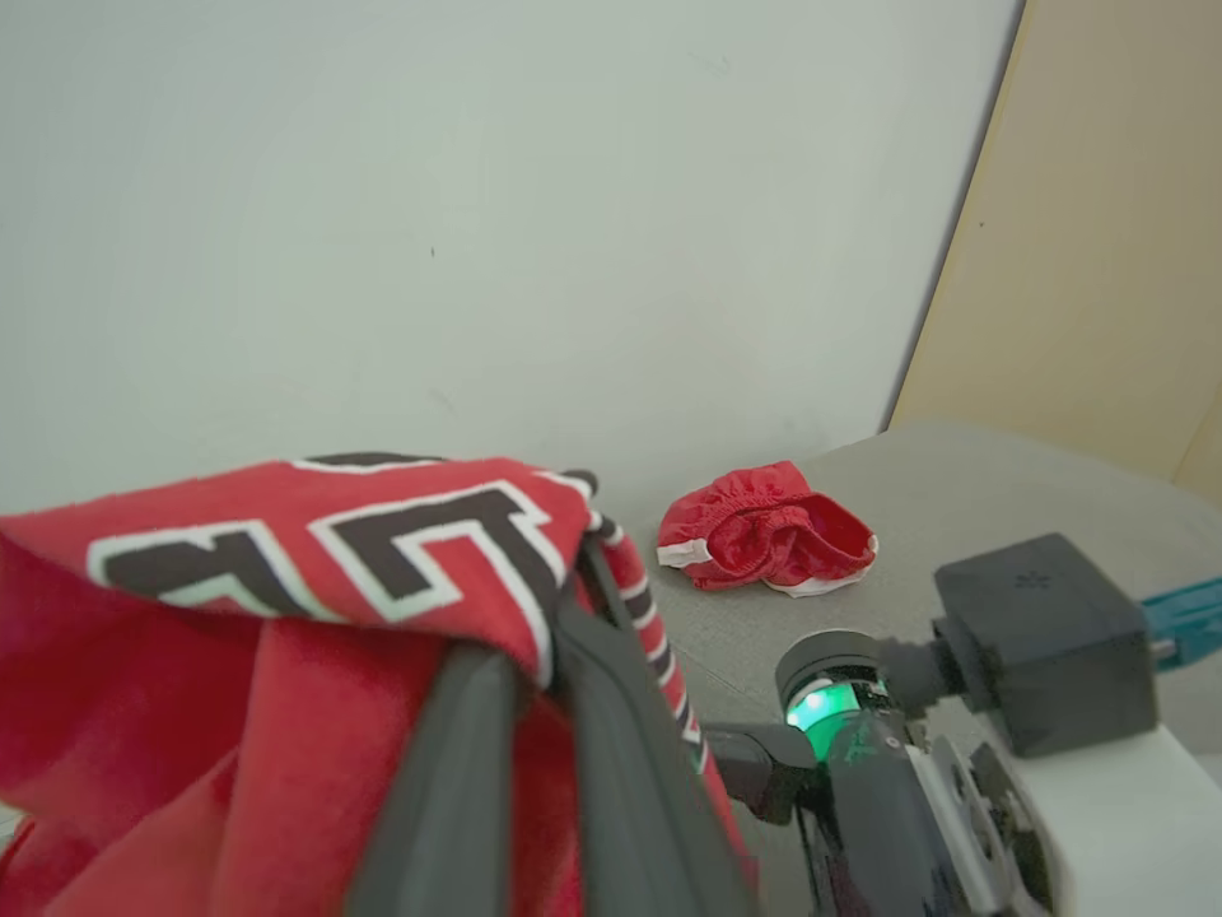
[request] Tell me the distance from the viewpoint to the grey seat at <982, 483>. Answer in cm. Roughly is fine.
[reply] 78 centimetres or so.
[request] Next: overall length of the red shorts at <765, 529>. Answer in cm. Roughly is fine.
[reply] Best guess, 18 centimetres.
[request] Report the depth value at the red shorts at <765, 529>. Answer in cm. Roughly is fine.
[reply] Approximately 54 centimetres.
